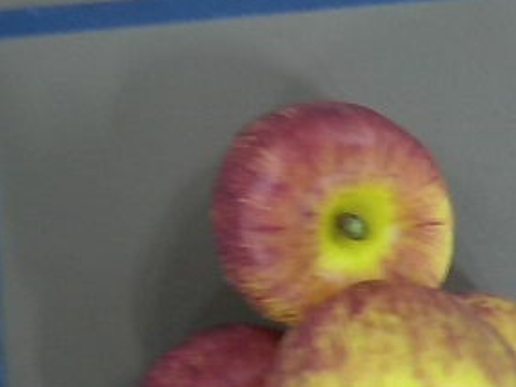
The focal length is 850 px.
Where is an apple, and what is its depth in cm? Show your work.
Pixel: (329, 202)
Endpoints: (215, 234), (440, 175)
Size in the image = √((440 - 215)² + (234 - 175)²) = 233 px
Actual size ≈ 6.6 cm
Depth = focal length · actual size / size in the image = 850 · 6.6 / 233 = 24.1 cm
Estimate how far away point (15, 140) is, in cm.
28.4
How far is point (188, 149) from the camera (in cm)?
29.0
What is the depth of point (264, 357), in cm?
24.3
